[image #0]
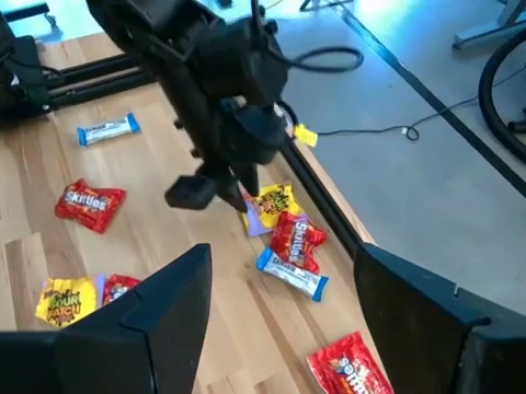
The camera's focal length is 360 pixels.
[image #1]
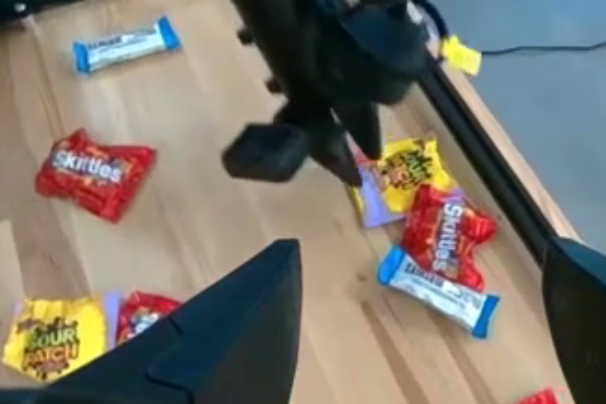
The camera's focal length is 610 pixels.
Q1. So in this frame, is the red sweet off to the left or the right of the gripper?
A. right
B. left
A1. B

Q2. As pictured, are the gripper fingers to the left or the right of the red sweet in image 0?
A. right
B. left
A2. A

